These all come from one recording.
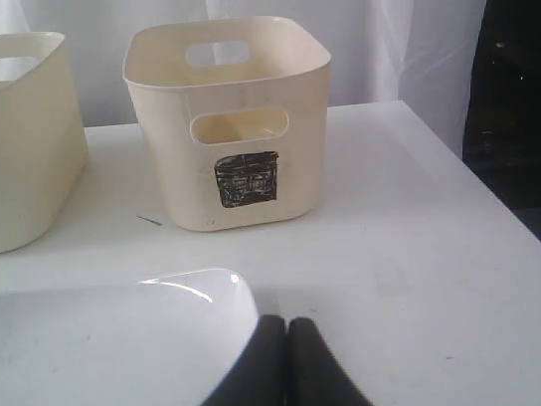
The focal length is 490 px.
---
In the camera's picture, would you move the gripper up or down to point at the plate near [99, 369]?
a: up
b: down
b
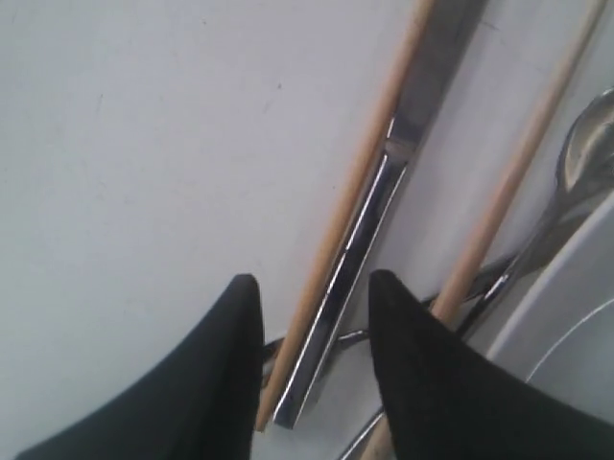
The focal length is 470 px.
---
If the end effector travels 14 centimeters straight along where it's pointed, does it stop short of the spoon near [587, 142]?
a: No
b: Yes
a
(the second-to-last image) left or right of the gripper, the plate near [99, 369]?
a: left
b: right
a
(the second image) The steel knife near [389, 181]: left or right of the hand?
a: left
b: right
b
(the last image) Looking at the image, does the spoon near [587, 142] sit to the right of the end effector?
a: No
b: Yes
b
